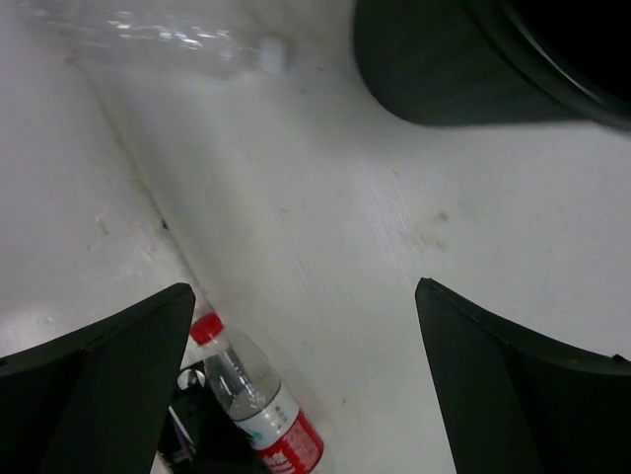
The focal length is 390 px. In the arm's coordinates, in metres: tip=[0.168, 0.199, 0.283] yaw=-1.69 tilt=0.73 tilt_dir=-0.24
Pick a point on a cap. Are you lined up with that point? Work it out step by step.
Cap: pixel (207, 328)
Spot straight below the gripper: (286, 221)
Error right in the image ≈ -0.081 m
Error up in the image ≈ -0.098 m
Image right, in the arm's axes = (cos(yaw), sin(yaw)) = (cos(-1.69), sin(-1.69)) = (-0.119, -0.993)
Image up, in the arm's axes = (-sin(yaw), cos(yaw)) = (0.993, -0.119)
Move = error right × image right + error up × image up = -0.081 × (-0.119, -0.993) + (-0.098) × (0.993, -0.119) = (-0.088, 0.092) m
Goal = tip + move = (0.168, 0.199) + (-0.088, 0.092) = (0.080, 0.291) m
Length of the move = √((-0.088)² + 0.092²) = 0.127 m
Lined up (within 0.02 m)? 0.127 ≥ 0.02, so no
